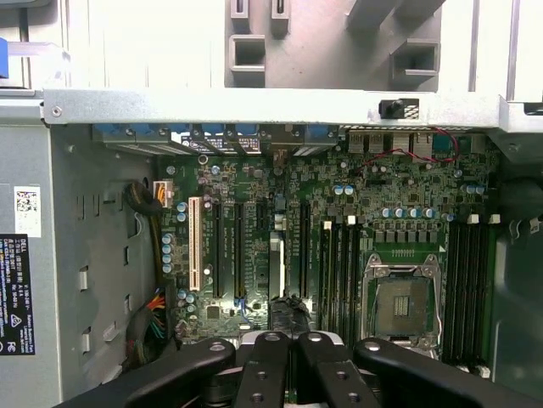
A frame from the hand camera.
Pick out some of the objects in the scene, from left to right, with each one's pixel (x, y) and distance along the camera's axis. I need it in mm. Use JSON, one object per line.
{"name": "black cable bundle", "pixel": [137, 195], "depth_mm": 251}
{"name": "white pci slot", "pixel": [195, 235], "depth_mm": 304}
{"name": "black ram slot", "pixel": [217, 215], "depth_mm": 308}
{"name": "black ram slot", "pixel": [239, 291], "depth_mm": 318}
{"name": "gray plastic part", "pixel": [247, 57], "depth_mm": 302}
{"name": "gray plastic part", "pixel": [284, 31], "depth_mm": 313}
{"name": "black ram slot", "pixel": [305, 220], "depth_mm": 311}
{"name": "black ram slot", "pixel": [324, 288], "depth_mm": 320}
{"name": "black ram slot", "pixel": [334, 234], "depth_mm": 315}
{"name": "black ram slot", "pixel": [344, 252], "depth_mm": 317}
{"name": "black ram slot", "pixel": [355, 273], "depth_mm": 317}
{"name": "green computer motherboard", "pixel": [361, 242], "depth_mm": 318}
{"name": "gray plastic part", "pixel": [416, 61], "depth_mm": 299}

